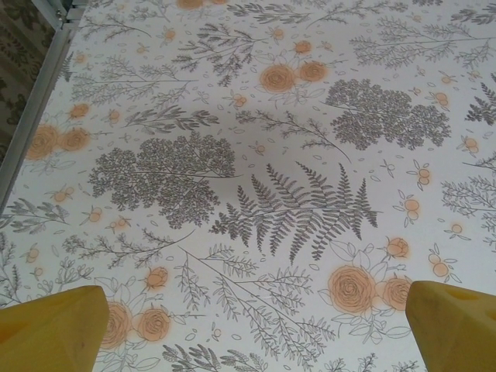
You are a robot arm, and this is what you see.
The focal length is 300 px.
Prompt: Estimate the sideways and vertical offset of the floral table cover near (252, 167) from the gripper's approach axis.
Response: left 1 millimetre, down 46 millimetres

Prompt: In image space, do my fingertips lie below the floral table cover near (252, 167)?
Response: yes

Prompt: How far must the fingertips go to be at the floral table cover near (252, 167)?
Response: ~225 millimetres

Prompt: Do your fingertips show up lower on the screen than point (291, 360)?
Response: no

